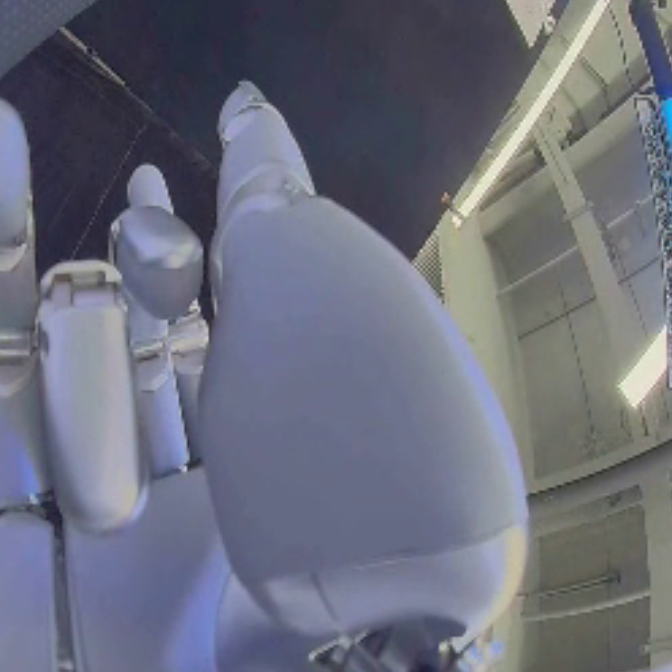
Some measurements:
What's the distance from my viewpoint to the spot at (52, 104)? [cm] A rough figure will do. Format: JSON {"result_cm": 58}
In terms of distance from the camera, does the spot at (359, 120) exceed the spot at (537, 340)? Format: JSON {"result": false}
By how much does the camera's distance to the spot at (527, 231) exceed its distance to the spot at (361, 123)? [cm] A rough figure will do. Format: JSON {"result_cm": 200}
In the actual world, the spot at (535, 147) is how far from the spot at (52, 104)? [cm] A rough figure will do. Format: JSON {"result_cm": 338}
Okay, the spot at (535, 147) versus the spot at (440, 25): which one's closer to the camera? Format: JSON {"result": "spot at (440, 25)"}
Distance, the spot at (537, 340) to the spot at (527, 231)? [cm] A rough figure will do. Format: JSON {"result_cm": 76}
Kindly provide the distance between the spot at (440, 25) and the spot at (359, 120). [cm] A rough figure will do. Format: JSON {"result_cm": 37}
